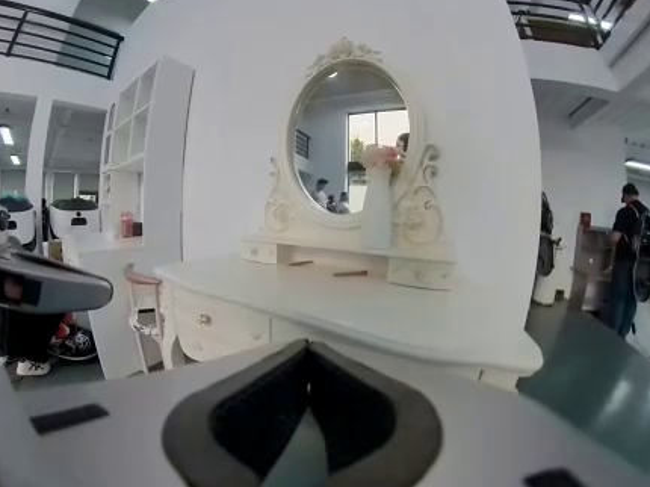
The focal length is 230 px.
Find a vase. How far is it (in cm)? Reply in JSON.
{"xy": [377, 209], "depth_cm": 63.1}
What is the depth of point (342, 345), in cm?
37.1
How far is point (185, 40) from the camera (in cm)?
124.3
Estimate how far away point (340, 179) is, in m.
0.81
